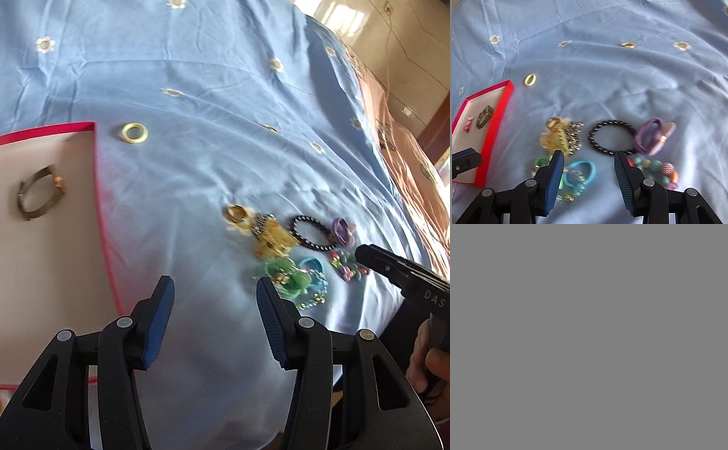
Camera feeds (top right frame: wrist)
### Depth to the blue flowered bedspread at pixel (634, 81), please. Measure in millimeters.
248 mm

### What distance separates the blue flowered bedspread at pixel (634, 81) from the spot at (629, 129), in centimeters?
9.6 cm

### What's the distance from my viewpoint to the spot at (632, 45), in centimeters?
32.2 cm

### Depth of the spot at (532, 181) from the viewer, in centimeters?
7.4 cm

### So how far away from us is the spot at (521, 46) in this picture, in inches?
19.7 in

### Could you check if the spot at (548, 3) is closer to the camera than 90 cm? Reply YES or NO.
YES

